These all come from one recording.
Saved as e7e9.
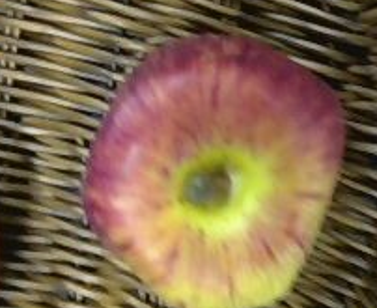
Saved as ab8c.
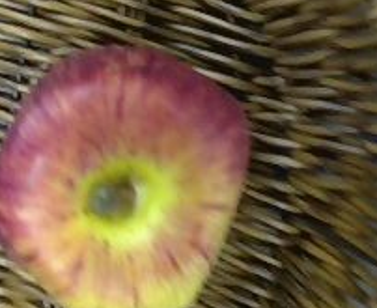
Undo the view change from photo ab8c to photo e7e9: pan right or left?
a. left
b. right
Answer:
b.
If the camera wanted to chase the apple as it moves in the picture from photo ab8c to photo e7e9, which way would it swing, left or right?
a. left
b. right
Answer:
b.
